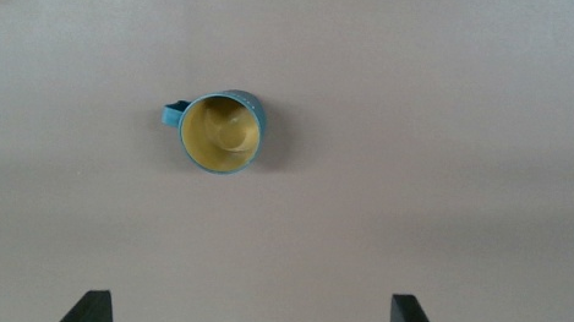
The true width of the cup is three inches.
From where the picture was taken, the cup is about twenty-two inches away.
